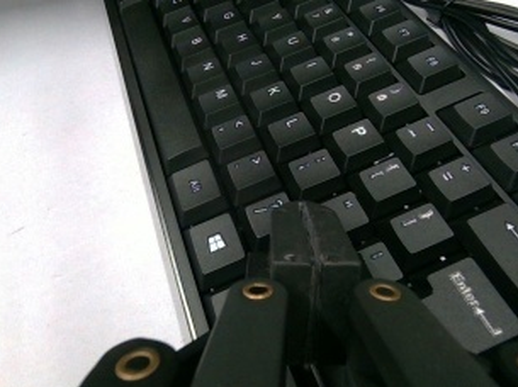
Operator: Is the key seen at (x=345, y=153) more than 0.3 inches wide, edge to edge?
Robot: Yep
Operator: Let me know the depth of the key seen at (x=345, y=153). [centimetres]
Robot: Roughly 12.4 centimetres
